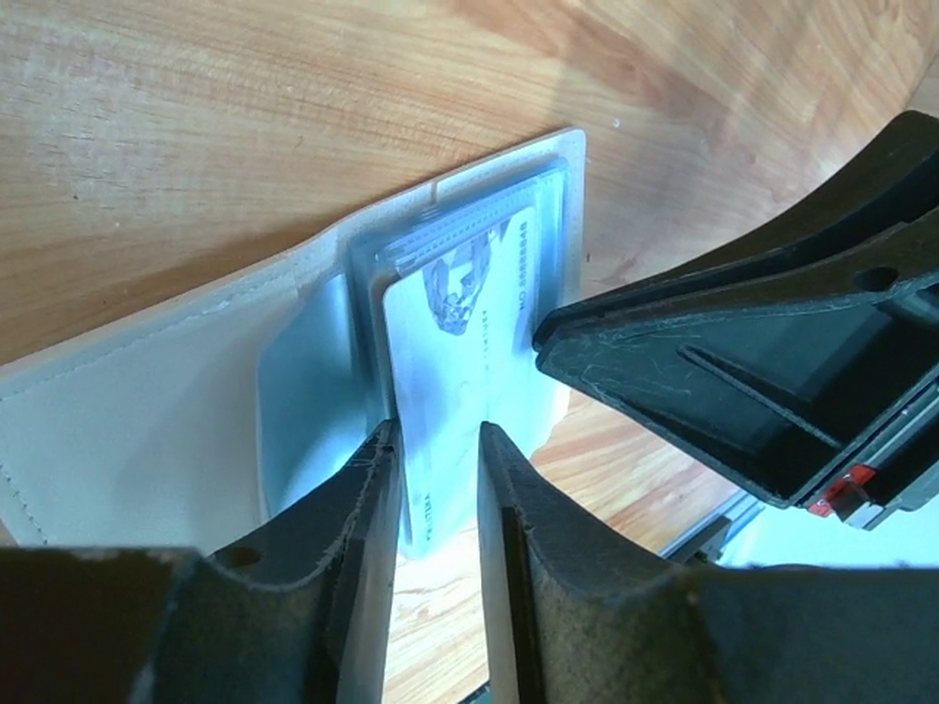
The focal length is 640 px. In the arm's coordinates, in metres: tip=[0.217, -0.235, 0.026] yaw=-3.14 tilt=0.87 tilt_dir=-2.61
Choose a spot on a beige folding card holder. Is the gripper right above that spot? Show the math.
Beige folding card holder: pixel (101, 431)
Where the gripper would land: (423, 423)
Gap right in the picture ≈ -0.064 m
Gap up in the picture ≈ 0.021 m
Picture right, in the arm's axes = (cos(yaw), sin(yaw)) = (cos(-3.14), sin(-3.14)) = (-1.000, -0.002)
Picture up, in the arm's axes = (-sin(yaw), cos(yaw)) = (0.002, -1.000)
Move = gap right × picture right + gap up × picture up = -0.064 × (-1.000, -0.002) + 0.021 × (0.002, -1.000) = (0.064, -0.021) m
Target = tip + move = (0.217, -0.235) + (0.064, -0.021) = (0.281, -0.256) m
Distance to move = √(0.064² + (-0.021)²) = 0.067 m
Lined up (within 0.02 m)? 0.067 ≥ 0.02, so no
